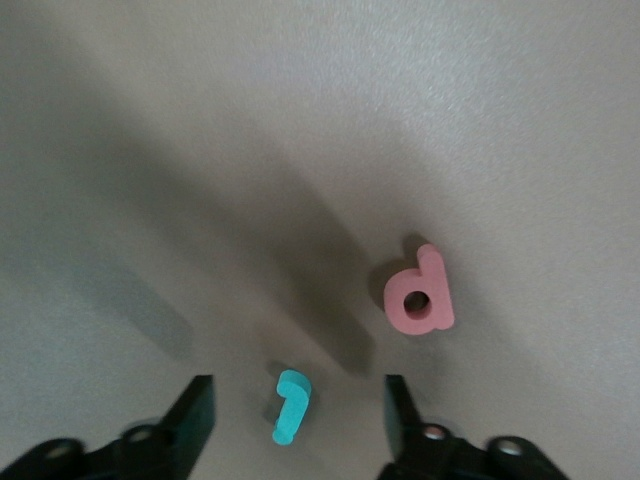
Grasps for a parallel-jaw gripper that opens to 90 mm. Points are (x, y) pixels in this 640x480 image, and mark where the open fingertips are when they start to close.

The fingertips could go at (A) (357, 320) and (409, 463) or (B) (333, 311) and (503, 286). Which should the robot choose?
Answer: B

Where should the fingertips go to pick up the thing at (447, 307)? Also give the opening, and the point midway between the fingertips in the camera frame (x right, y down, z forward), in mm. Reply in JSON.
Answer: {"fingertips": [[354, 303], [475, 274]], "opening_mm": 47, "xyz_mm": [35, 17, 149]}

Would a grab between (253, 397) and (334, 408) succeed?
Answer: Yes

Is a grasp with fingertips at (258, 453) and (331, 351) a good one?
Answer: Yes

